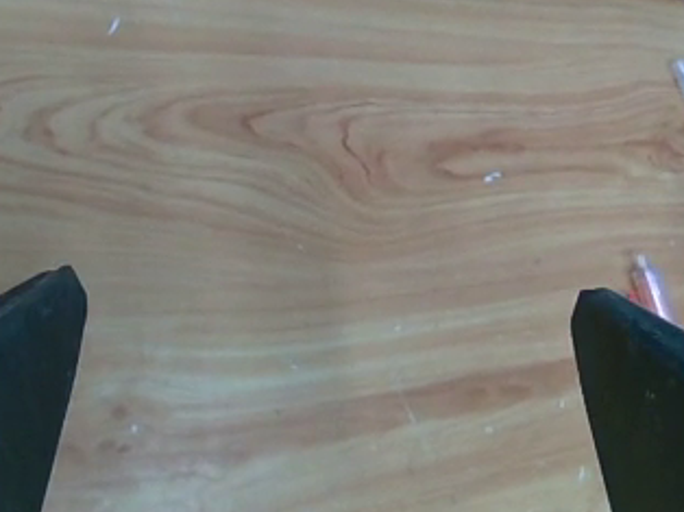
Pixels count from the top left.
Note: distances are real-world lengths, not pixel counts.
how far between point (347, 94) and point (118, 218)
Round it. Reply in plain English.
Answer: Between point (347, 94) and point (118, 218), the distance is 4 inches.
Measure how much further back point (552, 238) is relative to point (149, 399). Round it. Reply in plain English.
Answer: Taking point (149, 399) as the reference, point (552, 238) is farther away by 4 inches.
How far is point (347, 94) from me, looking through this camera? Round it. Reply in plain English.
Answer: From the viewpoint of this photo, point (347, 94) is 13 inches away.
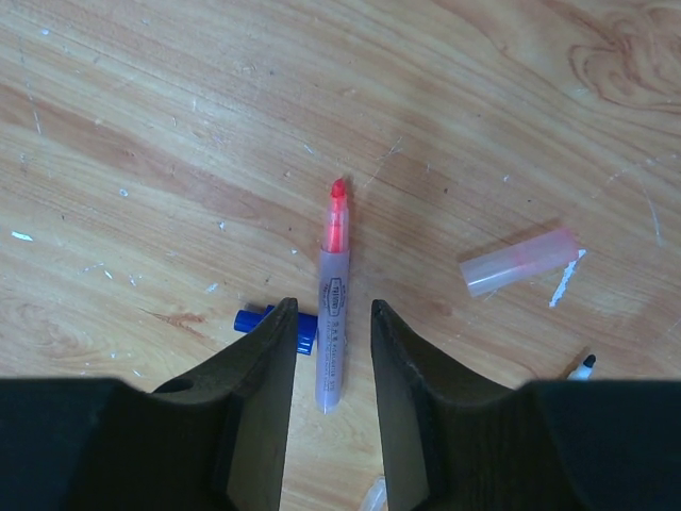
how far between point (383, 385) and point (48, 314)
Round it. Reply in plain English.
Answer: Between point (383, 385) and point (48, 314), the distance is 7 inches.
Measure how much further back point (96, 367) is relative to point (516, 278). Round it. Reply in plain English.
Answer: Taking point (516, 278) as the reference, point (96, 367) is farther away by 2 inches.
How far is point (48, 314) from me, looking through this camera? Round it. Reply in plain English.
Answer: From the viewpoint of this photo, point (48, 314) is 7 inches away.
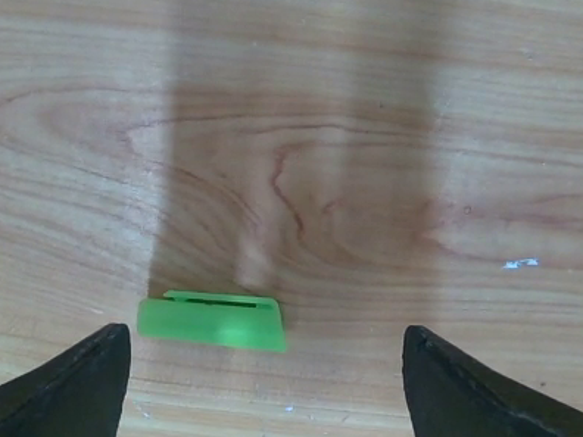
how far between point (526, 64) and point (62, 21)
Round it. Reply in plain English.
Answer: Between point (526, 64) and point (62, 21), the distance is 4 inches.
How far is point (80, 62) from me, looking through this camera? Round it. Reply in plain English.
Answer: From the viewpoint of this photo, point (80, 62) is 6 inches away.
